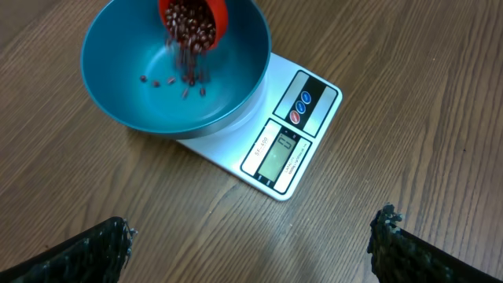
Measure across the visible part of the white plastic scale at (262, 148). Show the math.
Physical size ≈ 15.0 cm
Opposite edges: (232, 173), (296, 64)
Apparent size = √((296 − 232)² + (173 − 64)²) = 126 px
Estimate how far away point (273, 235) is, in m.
0.269
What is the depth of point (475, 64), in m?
0.329
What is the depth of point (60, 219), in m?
0.278
